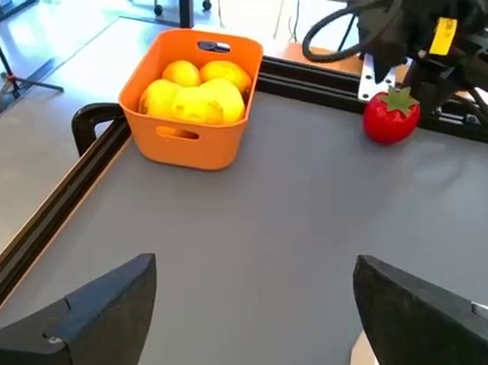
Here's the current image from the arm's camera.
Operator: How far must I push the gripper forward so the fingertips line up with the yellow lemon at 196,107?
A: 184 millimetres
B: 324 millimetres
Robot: B
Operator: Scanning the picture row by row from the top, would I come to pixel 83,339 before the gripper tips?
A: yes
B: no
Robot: B
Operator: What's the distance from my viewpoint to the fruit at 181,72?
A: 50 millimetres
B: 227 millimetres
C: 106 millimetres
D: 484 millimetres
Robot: D
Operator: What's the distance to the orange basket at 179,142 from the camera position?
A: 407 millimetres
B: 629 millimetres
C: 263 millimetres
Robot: A
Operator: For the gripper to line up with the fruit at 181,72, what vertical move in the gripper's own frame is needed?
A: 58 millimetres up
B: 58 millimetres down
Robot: A
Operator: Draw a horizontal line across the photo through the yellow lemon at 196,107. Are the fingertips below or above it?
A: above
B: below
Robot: B
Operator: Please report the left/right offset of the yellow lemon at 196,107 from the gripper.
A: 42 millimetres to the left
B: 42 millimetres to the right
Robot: A
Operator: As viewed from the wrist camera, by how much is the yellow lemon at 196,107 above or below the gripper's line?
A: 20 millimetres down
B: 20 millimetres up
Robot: B
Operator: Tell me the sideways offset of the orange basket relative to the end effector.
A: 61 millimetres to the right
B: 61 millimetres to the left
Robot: B
